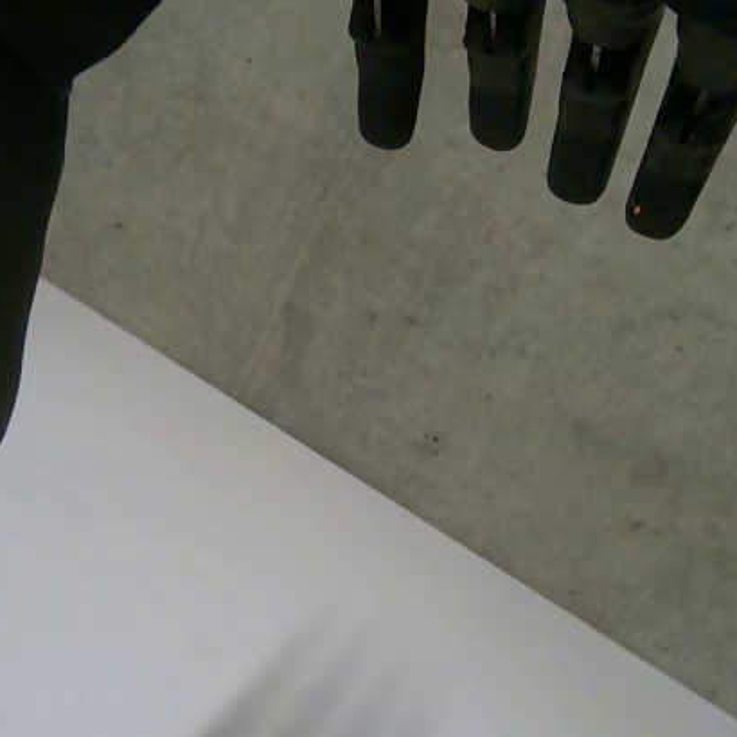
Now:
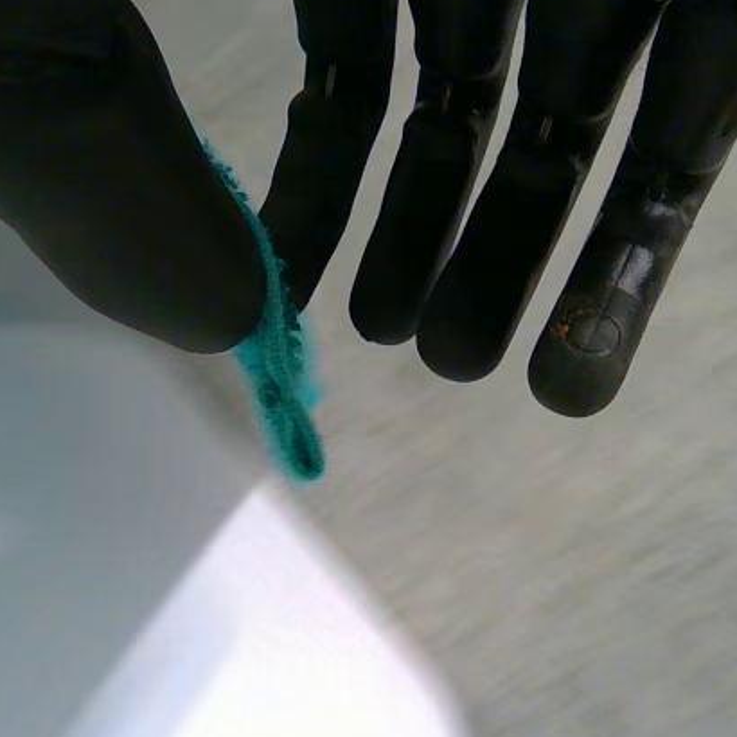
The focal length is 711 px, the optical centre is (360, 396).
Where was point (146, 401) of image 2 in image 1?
[445, 571]
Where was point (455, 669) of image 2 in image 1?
out of view
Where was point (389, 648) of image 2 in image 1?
[723, 720]
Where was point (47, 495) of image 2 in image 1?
[437, 682]
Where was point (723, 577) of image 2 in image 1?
out of view
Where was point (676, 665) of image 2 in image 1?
out of view
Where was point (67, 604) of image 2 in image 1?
out of view
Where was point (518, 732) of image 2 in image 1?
out of view
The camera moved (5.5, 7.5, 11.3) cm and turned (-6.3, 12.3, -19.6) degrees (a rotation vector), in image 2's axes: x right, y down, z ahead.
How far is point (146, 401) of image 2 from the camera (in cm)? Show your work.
Same point in image 1: (445, 571)
Lens distortion: small
Corrected for the turn = (445, 571) rotated by (6.3, -12.3, 19.6) degrees = (245, 484)
Parallax in x = 245 - 146 = 99 px
Pixels from centre = 245 - 360 = -115 px
Depth = (focal length * move right - pixels from centre * move ahead) / parallax = (711 * 5.5 - (-115) * 11.3) / 99 = (3910.5 - (-1299.5)) / 99 = 5210 / 99 = 52.6 cm
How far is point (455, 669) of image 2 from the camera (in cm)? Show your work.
Same point in image 1: out of view, so can't triangulate
Depth by eye: about 60.0 cm
